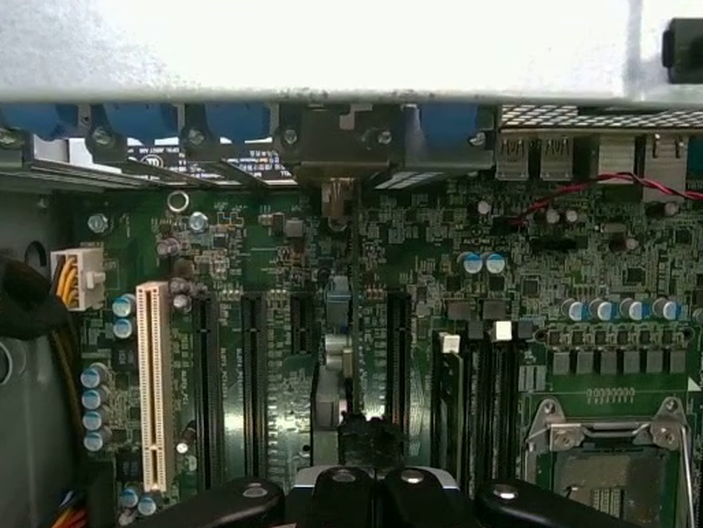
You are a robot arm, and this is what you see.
Operator: Pick the farther one: the surface at (644,525) or the surface at (281,78). Return JSON.
Robot: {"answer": "surface at (644,525)"}
Operator: Does the surface at (690,204) or the surface at (546,115) sit farther from the camera? Return JSON.
Robot: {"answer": "surface at (690,204)"}
Operator: Find the depth of the surface at (487,461). (in centimetres) Return JSON.
Robot: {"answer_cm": 23.6}
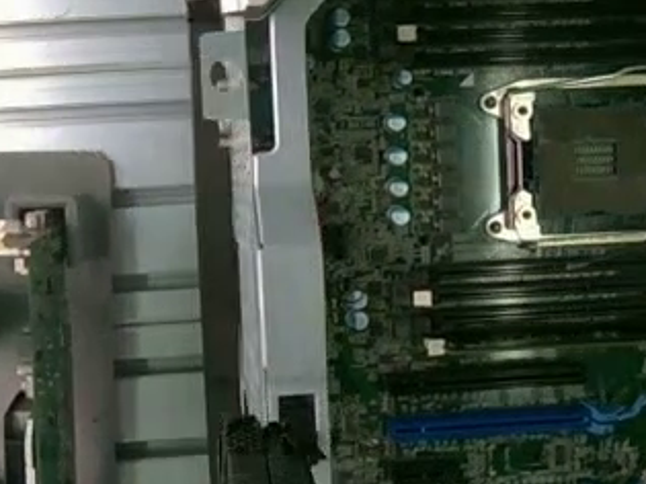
Operator: Does the surface at (310,224) or the surface at (509,450) sit farther from the camera? Return JSON.
Robot: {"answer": "surface at (509,450)"}
Operator: Find the depth of the surface at (89,189). (in centimetres) Return JSON.
Robot: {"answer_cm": 36.2}
